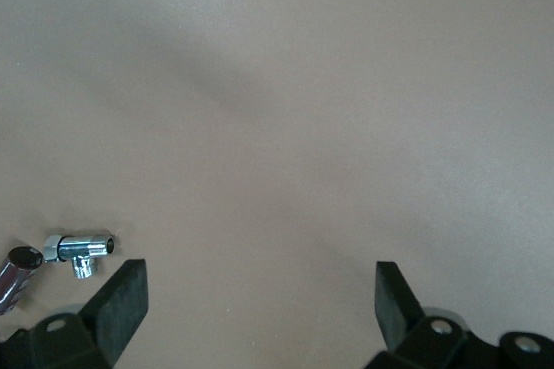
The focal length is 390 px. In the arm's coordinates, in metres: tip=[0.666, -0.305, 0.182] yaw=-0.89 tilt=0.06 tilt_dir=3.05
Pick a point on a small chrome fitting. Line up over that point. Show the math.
Small chrome fitting: at (80, 251)
Going straight down, the gripper lands at: (283, 177)
Gap right in the image ≈ -0.187 m
Gap up in the image ≈ -0.064 m
Image right, in the arm's axes = (cos(yaw), sin(yaw)) = (cos(-0.89), sin(-0.89)) = (0.629, -0.777)
Image up, in the arm's axes = (-sin(yaw), cos(yaw)) = (0.777, 0.629)
Move = gap right × image right + gap up × image up = -0.187 × (0.629, -0.777) + (-0.064) × (0.777, 0.629) = (-0.167, 0.105) m
Target = tip + move = (0.666, -0.305) + (-0.167, 0.105) = (0.499, -0.200) m
Distance to move = √((-0.167)² + 0.105²) = 0.197 m
Lined up before moving (within 0.02 m)? 0.197 ≥ 0.02, so no
